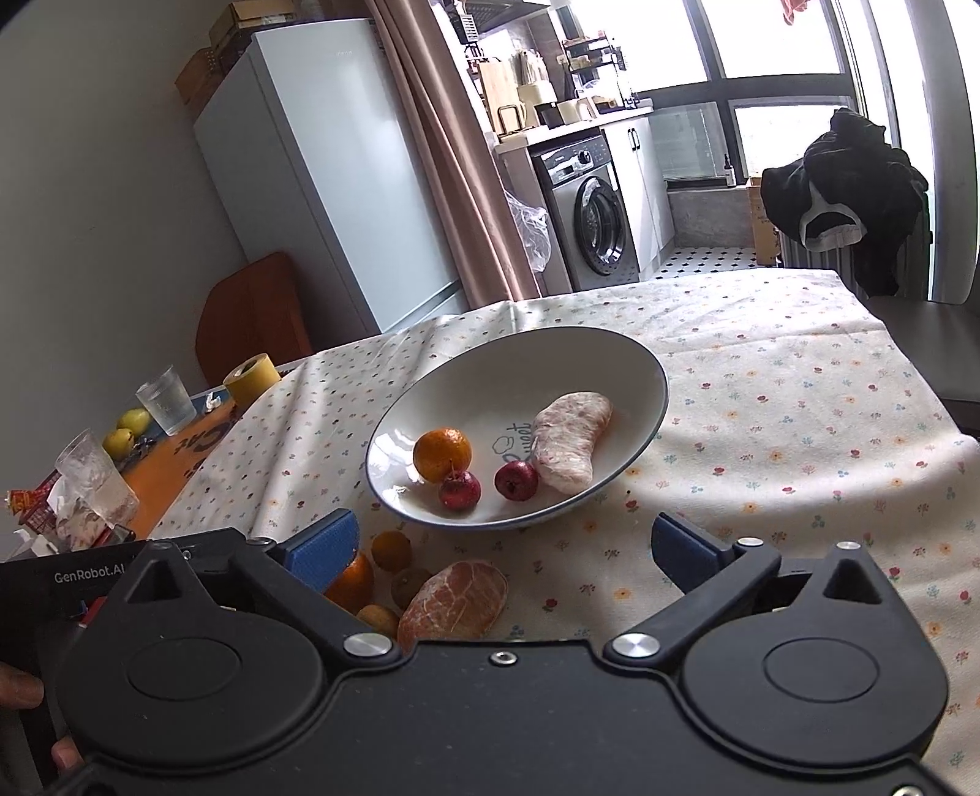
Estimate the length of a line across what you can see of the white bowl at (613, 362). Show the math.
Physical size: about 19.9 cm
Edge pixels: (369, 487), (665, 375)
Apparent size = sqrt((665 - 369)^2 + (487 - 375)^2) = 316 px
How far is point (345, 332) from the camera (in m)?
1.157
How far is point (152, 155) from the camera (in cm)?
93.4
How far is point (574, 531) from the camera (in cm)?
24.8
